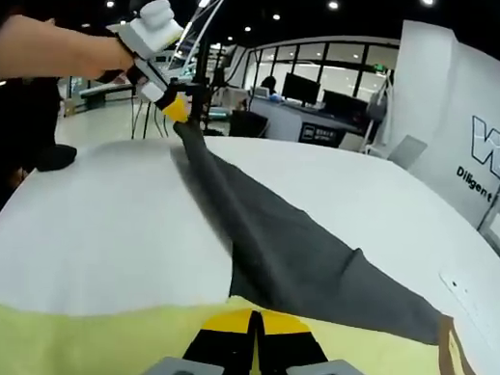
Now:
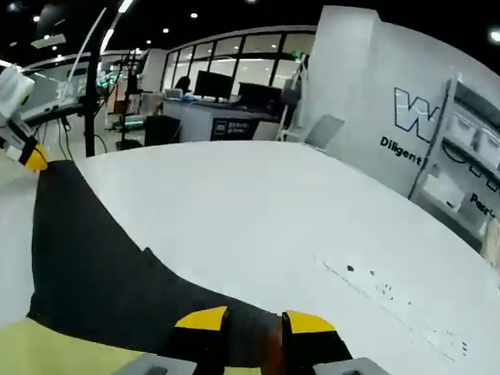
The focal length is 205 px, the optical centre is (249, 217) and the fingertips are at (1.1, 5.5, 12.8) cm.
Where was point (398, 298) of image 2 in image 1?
[480, 316]
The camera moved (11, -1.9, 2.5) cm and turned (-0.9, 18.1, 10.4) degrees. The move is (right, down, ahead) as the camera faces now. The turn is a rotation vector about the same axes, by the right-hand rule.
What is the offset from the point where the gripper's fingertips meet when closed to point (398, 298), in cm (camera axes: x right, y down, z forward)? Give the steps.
Same point in image 1: (480, 316)
Lens distortion: too large to triangulate
Estimated depth ≈ 18.3 cm
Right of the camera ≈ 17.9 cm
Down from the camera ≈ 9.7 cm
Offset = (right, down, depth) − fingertips = (17.9, 9.7, 18.3) − (1.1, 5.5, 12.8) = (16.8, 4.2, 5.5) cm
Between the fingers? no
